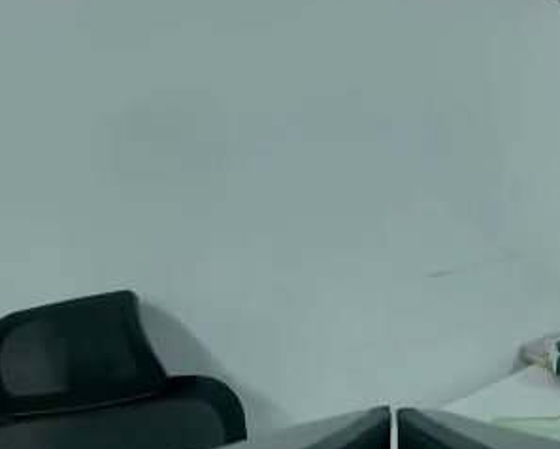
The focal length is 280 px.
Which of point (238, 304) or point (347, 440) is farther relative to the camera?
point (238, 304)

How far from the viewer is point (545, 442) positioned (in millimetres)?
41

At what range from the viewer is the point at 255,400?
51.7 centimetres

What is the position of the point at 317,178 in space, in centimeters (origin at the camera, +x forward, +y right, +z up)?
(56.7, 7.1, 9.2)

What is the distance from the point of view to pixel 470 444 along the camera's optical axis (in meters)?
0.054

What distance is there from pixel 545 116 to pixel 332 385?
1.031 meters

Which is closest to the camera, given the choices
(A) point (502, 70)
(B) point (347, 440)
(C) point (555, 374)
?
(B) point (347, 440)

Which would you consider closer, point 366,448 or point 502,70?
point 366,448

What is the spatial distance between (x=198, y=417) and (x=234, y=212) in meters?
0.352

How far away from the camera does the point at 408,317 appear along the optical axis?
1.816 ft

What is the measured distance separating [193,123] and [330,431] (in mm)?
567

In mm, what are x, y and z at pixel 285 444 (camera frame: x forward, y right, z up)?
(74, -3, -66)

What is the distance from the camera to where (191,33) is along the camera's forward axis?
56.5 centimetres

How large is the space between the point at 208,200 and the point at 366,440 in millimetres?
509

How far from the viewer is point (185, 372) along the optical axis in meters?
0.512

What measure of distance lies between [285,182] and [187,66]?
301 mm

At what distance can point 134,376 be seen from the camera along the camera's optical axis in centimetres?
40.8

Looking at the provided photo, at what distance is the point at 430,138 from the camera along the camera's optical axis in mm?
593

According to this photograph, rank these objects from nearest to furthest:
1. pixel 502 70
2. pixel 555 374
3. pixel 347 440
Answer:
pixel 347 440, pixel 555 374, pixel 502 70

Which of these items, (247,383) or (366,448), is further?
(247,383)

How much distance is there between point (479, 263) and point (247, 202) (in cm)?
55.9

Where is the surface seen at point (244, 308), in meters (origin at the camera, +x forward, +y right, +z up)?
(0.535, -0.071, -0.153)

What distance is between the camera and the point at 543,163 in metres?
0.617
